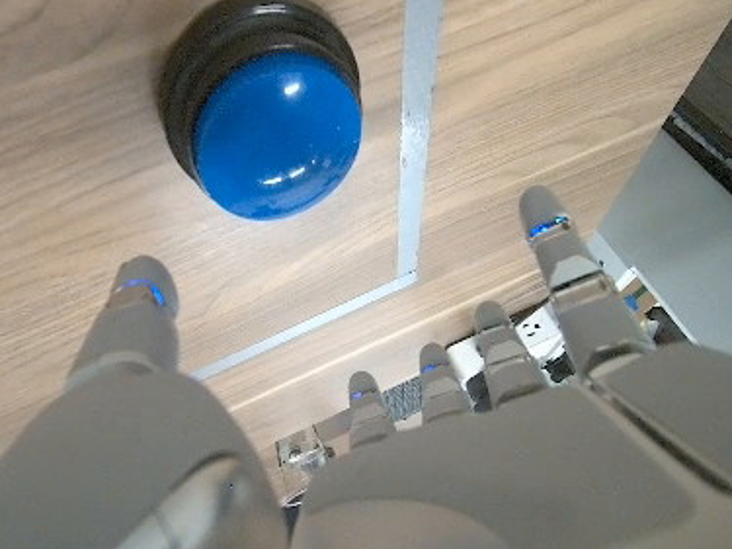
Operator: Tell me the distance from the camera to the button. [inches]
Robot: Approximately 6 inches
Operator: Compute the depth of the surface at 262,98 in camera coordinates. [inches]
Robot: Approximately 6 inches
Operator: Which is closest to the camera between the surface at 709,303 and the surface at 418,65?
Robot: The surface at 418,65
